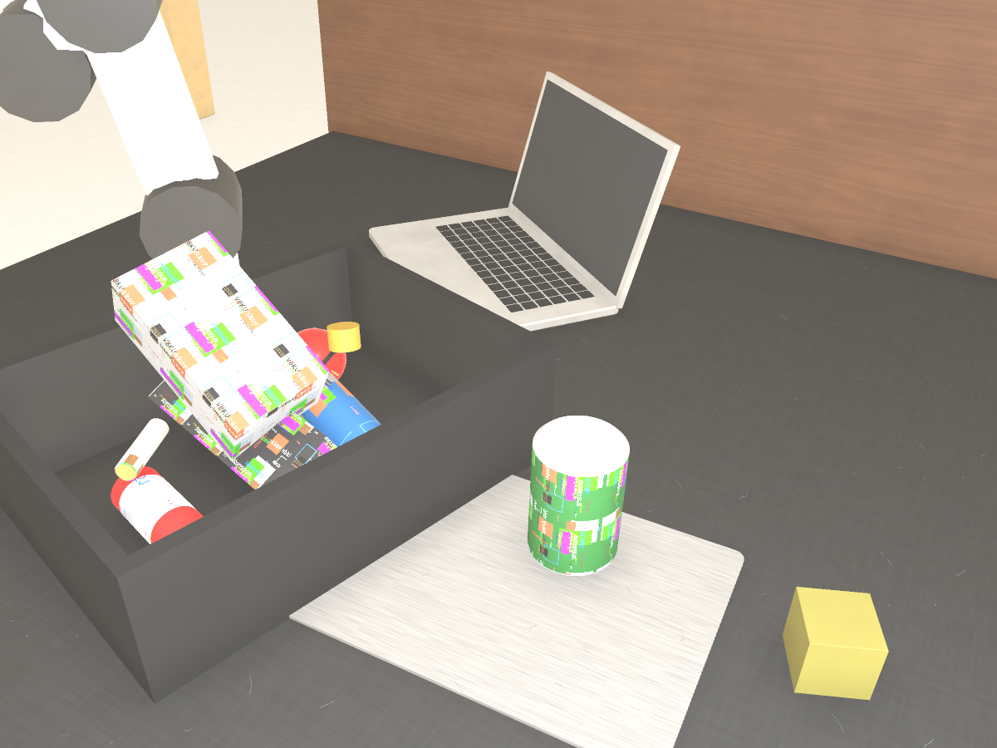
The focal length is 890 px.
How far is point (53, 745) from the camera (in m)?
0.578
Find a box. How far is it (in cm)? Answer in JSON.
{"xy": [218, 342], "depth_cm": 69.2}
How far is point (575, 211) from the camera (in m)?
1.154
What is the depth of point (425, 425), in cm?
69.5
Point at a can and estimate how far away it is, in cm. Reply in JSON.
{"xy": [577, 494], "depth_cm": 65.9}
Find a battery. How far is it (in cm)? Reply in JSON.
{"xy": [141, 450], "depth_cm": 73.8}
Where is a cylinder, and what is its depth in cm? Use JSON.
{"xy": [344, 337], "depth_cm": 81.5}
